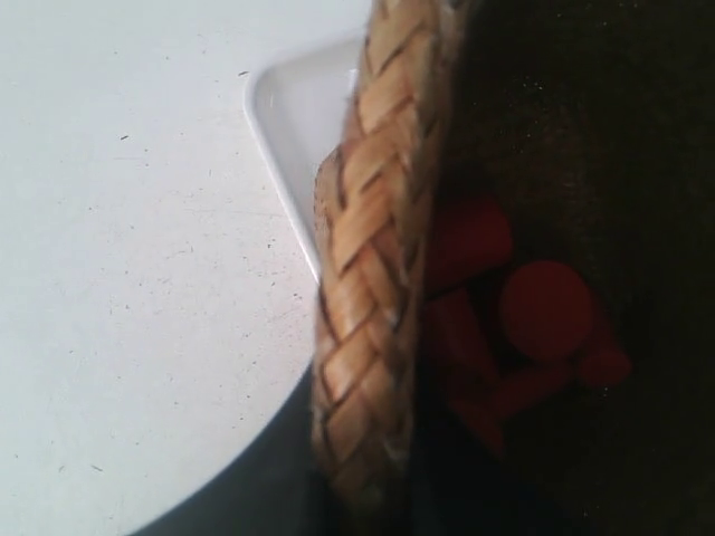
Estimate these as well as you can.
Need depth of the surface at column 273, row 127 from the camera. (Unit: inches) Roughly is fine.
14 inches.
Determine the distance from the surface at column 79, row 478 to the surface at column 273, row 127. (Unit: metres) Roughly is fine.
0.23 metres.
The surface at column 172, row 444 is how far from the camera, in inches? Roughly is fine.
12 inches.
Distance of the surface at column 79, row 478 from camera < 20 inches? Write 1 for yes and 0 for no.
1
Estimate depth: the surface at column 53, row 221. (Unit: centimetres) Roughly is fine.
32 centimetres.
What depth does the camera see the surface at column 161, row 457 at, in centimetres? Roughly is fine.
31 centimetres.
